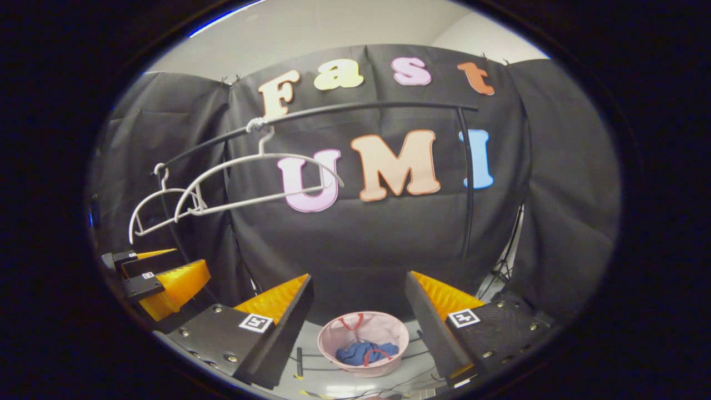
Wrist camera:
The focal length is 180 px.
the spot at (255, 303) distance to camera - 86 mm.
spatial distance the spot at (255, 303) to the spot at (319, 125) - 810 mm.
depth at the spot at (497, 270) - 914 mm.
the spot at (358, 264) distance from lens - 795 mm.
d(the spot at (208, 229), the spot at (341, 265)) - 700 mm.
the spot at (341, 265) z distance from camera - 800 mm.
